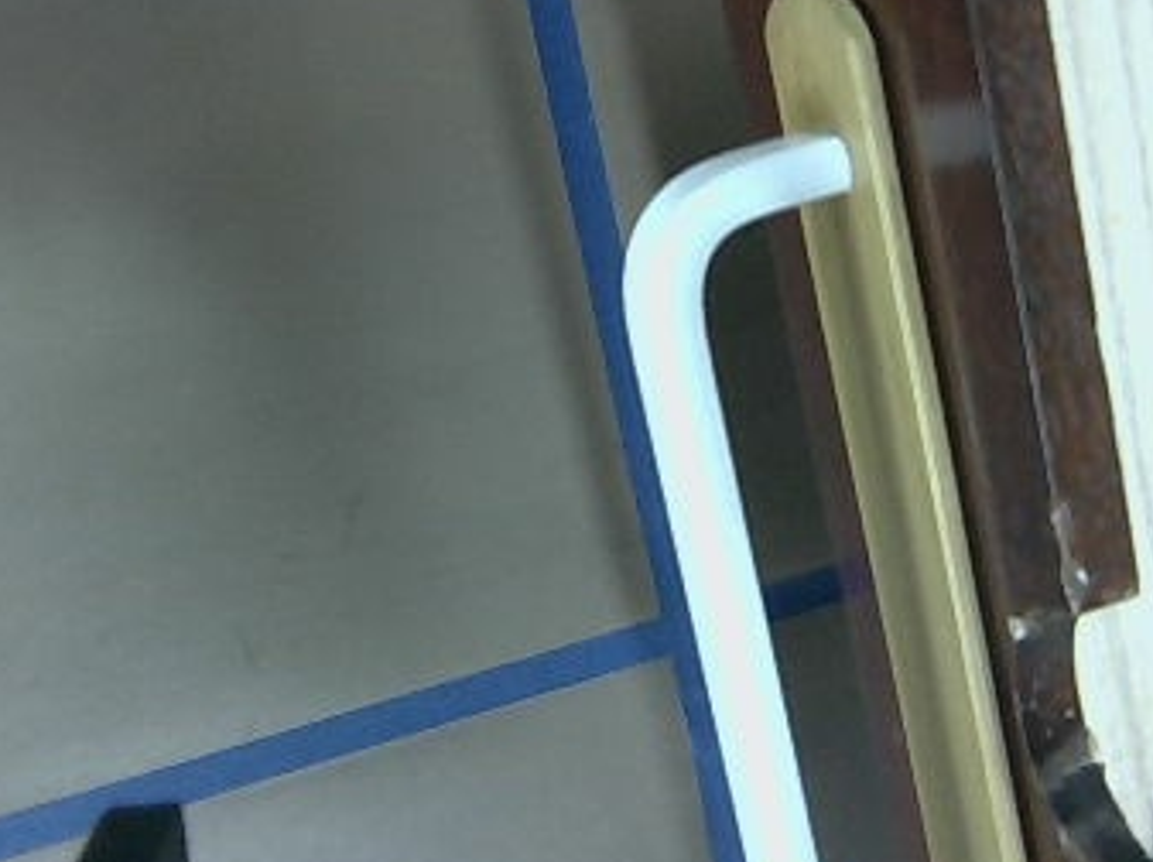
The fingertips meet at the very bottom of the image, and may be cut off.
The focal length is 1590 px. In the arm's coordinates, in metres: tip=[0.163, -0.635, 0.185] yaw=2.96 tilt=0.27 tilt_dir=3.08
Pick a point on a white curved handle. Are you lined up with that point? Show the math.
White curved handle: at (768, 179)
Going straight down, the gripper lands at: (357, 453)
Error right in the picture ≈ 0.040 m
Error up in the picture ≈ 0.064 m
Picture right, in the arm's axes = (cos(yaw), sin(yaw)) = (cos(2.96), sin(2.96)) = (-0.984, 0.181)
Picture up, in the arm's axes = (-sin(yaw), cos(yaw)) = (-0.181, -0.984)
Move = error right × picture right + error up × picture up = 0.040 × (-0.984, 0.181) + 0.064 × (-0.181, -0.984) = (-0.051, -0.056) m
Target = tip + move = (0.163, -0.635) + (-0.051, -0.056) = (0.112, -0.691) m
Distance to move = √((-0.051)² + (-0.056)²) = 0.076 m
Lined up (within 0.02 m)? 0.076 ≥ 0.02, so no
